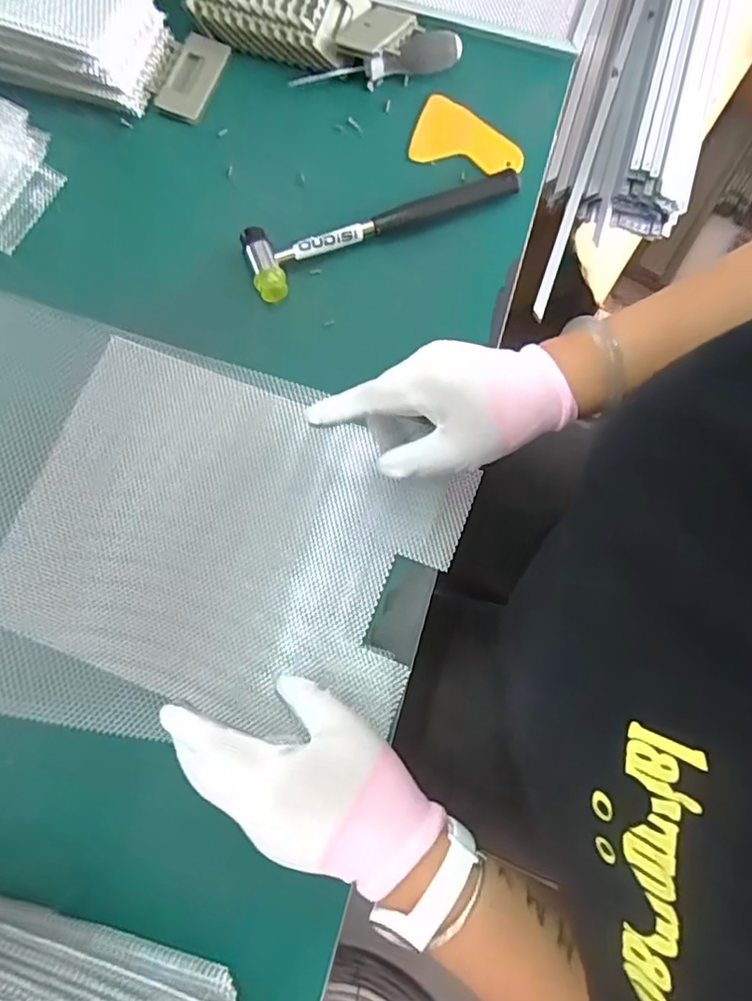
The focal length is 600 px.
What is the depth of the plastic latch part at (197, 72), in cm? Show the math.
Opposite edges: (211, 38), (172, 116)
Physical span ≈ 8.1 cm
Span in the image = √((211 − 172)² + (116 − 38)²) = 87 px
Depth = focal length × physical span ÷ span in the image = 600 × 8.1 ÷ 87 = 55.9 cm
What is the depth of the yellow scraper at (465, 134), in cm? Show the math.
Opposite edges: (410, 137), (524, 157)
Physical span ≈ 10.6 cm
Span in the image = √((524 − 410)² + (157 − 137)²) = 116 px
Depth = focal length × physical span ÷ span in the image = 600 × 10.6 ÷ 116 = 54.8 cm
